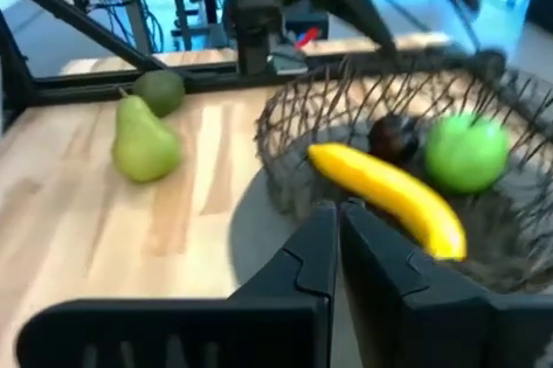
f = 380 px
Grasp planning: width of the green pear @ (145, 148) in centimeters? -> 8.3 centimetres
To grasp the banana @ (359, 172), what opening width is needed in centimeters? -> 4.2 centimetres
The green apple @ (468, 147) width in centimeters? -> 7.6 centimetres
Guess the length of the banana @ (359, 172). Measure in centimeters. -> 17.3 centimetres
